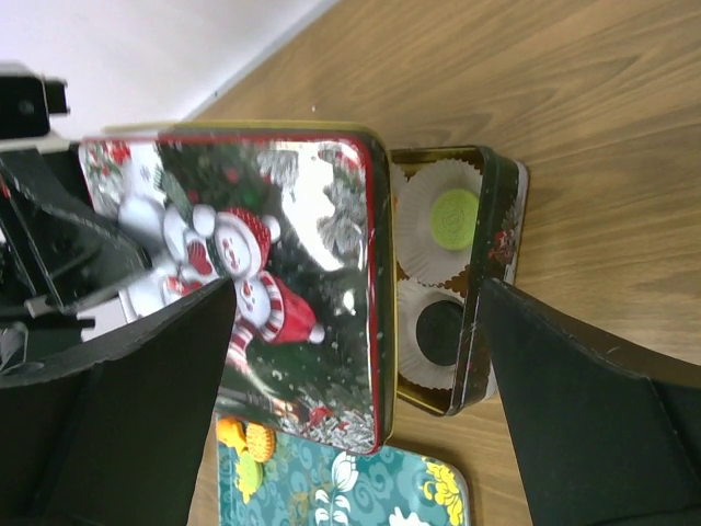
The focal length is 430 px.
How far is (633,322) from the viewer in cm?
25.3

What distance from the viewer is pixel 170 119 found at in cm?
68.9

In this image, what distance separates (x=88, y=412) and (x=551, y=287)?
11.04 inches

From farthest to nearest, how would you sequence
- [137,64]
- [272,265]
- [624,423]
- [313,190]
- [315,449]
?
[137,64] → [315,449] → [272,265] → [313,190] → [624,423]

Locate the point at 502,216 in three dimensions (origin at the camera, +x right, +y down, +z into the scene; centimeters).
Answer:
(8.9, -2.7, 27.7)

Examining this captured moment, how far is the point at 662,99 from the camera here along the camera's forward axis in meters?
0.257

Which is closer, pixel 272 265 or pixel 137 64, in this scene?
pixel 272 265

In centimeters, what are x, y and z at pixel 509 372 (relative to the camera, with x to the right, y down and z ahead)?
(3.9, 3.1, 11.4)

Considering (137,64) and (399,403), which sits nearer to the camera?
(399,403)

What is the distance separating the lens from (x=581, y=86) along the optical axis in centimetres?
29.1

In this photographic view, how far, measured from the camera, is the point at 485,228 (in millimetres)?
265

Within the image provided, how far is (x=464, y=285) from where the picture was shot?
0.312 m

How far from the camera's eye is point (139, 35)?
50.1 centimetres

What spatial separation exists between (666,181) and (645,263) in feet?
0.161

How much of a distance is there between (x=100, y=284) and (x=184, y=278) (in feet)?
0.189

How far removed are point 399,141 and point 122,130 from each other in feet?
0.798

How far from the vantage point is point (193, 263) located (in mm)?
229

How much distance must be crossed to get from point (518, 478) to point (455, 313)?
0.394 feet

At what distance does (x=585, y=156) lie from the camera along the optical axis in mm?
284

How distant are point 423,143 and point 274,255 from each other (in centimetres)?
22.6

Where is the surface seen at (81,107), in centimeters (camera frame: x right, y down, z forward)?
(-43.6, -22.8, 64.1)

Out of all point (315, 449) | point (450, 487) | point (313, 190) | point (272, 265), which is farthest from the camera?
point (315, 449)
